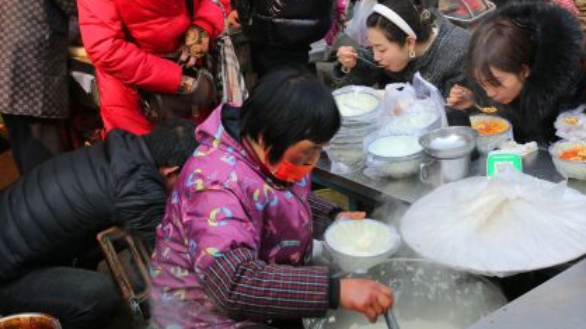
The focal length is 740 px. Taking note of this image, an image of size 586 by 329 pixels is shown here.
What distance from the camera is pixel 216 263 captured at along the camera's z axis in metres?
2.37

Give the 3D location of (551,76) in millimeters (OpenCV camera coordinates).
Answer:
(1175, -402, 3400)

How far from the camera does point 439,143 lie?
10.7 feet

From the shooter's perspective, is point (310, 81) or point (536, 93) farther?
point (536, 93)

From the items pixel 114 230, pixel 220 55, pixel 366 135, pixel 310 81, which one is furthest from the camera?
pixel 220 55

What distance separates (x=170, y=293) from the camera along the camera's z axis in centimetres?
273

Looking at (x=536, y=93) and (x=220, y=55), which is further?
(x=220, y=55)

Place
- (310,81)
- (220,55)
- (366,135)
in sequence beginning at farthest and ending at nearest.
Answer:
(220,55)
(366,135)
(310,81)

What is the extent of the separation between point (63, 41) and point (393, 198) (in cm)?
262

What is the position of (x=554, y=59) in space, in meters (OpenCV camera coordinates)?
(1.18, -0.47, 3.37)

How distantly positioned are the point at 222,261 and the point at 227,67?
2446 millimetres

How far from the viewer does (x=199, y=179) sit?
2.50 metres

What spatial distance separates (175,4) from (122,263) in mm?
1665

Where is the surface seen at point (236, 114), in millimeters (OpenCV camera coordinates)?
(-204, -181, 2635)

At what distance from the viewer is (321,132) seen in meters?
2.48

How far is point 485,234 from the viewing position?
2.55 metres

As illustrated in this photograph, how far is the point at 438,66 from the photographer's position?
4386mm

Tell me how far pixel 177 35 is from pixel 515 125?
196 centimetres

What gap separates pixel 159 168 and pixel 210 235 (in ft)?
2.65

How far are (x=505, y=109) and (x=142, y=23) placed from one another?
6.65 feet

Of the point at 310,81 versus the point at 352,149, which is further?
the point at 352,149

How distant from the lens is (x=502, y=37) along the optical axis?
3437mm

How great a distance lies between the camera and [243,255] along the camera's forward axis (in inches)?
94.1
